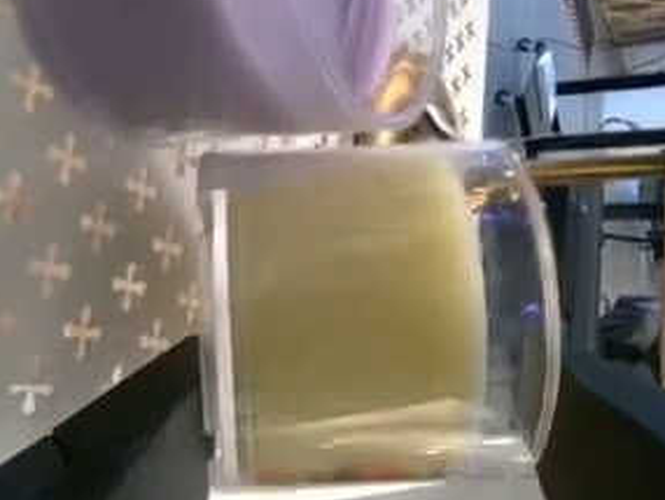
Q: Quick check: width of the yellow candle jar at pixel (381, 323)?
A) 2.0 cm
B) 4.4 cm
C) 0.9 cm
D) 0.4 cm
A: B
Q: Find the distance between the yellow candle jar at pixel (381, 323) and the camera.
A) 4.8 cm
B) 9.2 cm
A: B
